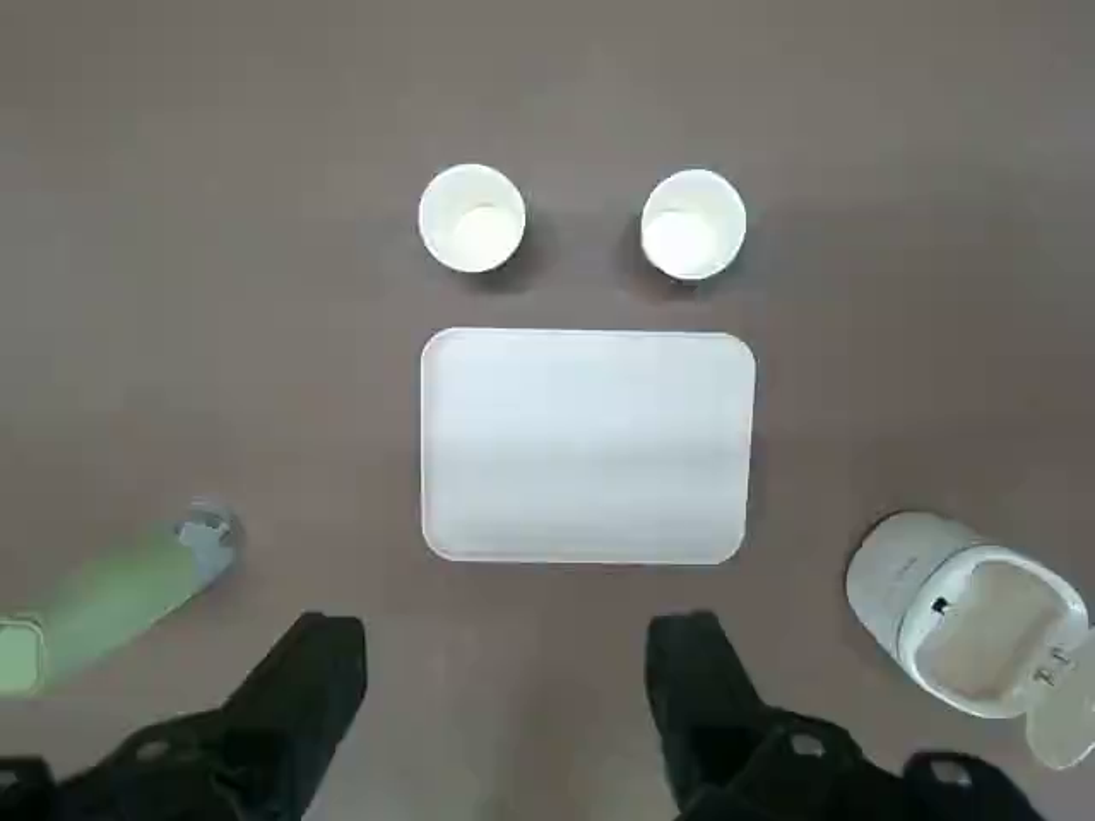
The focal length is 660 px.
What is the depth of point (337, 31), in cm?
57.2
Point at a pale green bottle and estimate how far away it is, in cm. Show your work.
Pixel: (105, 599)
Edges: (92, 563), (135, 637)
Size in the image = √((135 - 92)² + (637 - 563)²) = 86 px
Real size ≈ 6.5 cm
Depth = focal length · real size / size in the image = 660 · 6.5 / 86 = 49.9 cm
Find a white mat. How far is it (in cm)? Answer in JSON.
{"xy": [589, 445], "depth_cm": 61.6}
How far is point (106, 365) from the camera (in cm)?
61.3
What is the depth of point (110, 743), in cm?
66.5
